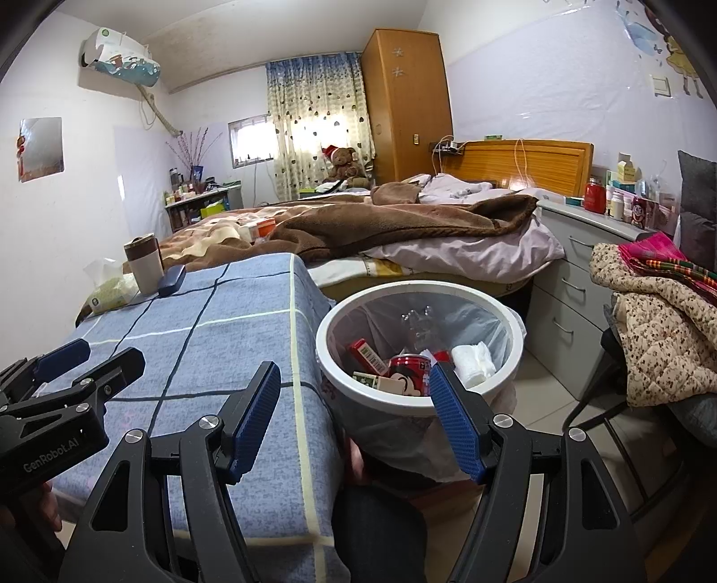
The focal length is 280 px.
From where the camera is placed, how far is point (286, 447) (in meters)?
0.19

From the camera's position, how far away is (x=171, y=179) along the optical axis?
7.378 feet

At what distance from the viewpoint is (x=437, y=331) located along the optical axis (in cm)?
37.6

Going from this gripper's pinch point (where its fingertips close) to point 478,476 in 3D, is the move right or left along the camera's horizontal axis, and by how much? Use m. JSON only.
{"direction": "right", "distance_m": 0.035}

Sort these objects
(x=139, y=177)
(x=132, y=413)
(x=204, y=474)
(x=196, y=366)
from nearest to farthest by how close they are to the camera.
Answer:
(x=204, y=474) → (x=132, y=413) → (x=196, y=366) → (x=139, y=177)

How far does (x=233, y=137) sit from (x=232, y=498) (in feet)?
10.29

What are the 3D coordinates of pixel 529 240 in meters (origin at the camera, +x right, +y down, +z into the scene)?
(0.567, -0.182, 0.736)

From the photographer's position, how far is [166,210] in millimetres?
2191

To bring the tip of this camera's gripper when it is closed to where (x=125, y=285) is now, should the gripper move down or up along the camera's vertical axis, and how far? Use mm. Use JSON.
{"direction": "up", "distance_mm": 65}

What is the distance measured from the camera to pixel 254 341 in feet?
1.08

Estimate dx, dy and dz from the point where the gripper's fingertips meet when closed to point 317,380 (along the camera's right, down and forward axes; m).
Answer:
(-0.037, 0.052, 0.155)

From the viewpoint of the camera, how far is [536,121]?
3.312 ft

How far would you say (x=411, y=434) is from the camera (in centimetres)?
22.9

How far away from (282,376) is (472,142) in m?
1.96

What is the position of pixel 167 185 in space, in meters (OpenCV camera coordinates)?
(-1.880, -1.144, 2.198)

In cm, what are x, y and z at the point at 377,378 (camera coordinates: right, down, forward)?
(2.5, 7.9, 26.1)

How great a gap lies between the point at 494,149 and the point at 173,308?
1771 mm

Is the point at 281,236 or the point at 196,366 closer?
the point at 196,366

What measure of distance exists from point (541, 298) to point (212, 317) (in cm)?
97.9

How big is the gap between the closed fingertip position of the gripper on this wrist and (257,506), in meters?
0.13

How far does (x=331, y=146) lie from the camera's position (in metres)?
2.55

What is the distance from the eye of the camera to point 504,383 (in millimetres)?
214

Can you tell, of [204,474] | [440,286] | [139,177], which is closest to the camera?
[204,474]

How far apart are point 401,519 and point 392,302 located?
0.30 m

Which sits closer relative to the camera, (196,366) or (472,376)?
(472,376)

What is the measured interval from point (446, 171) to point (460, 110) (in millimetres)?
557
